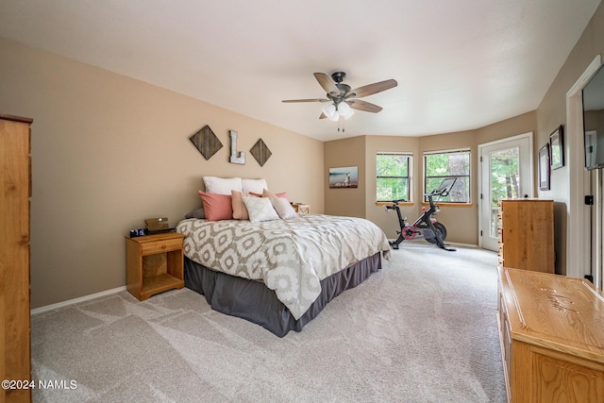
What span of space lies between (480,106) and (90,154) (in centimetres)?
524

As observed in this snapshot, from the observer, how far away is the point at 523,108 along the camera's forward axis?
3789 millimetres

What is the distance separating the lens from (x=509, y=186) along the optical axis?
4355 millimetres

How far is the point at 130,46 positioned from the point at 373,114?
336 cm

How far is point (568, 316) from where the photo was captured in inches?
43.6

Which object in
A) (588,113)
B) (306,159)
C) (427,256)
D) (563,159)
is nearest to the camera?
(588,113)

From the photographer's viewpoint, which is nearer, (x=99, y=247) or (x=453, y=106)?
(x=99, y=247)

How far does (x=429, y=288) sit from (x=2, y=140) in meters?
3.60

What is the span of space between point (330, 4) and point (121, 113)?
2533 millimetres

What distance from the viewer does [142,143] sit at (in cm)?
289

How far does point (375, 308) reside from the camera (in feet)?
7.64

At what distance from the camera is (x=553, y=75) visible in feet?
9.07

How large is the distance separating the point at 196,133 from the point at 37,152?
5.31ft

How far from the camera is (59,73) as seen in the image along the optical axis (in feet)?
7.68

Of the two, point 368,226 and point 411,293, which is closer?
point 411,293

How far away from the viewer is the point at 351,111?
2770 mm

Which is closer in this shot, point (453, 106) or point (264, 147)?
point (453, 106)

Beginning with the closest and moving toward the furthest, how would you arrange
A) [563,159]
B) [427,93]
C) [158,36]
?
[158,36], [563,159], [427,93]

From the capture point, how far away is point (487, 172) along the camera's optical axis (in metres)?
4.74

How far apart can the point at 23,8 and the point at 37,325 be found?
2480mm

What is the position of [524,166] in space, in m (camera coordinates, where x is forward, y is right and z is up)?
(4.06, 3.80, 0.60)

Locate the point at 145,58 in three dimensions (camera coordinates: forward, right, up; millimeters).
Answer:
(2402, -1581, 1443)

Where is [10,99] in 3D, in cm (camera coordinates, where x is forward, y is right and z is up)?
(211, -259, 91)
